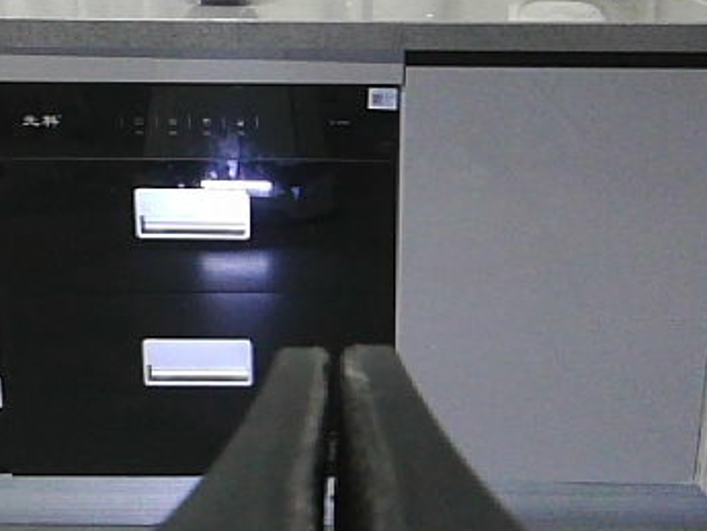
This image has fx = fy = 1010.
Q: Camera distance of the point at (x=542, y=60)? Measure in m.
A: 1.367 meters.
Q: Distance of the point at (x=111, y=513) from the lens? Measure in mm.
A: 1662 millimeters.
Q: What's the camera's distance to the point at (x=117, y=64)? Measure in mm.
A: 1369 millimeters.
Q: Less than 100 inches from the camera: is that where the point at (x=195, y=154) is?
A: Yep.
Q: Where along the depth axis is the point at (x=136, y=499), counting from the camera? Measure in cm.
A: 165.0 centimeters.
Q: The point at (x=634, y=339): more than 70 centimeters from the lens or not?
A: Yep.
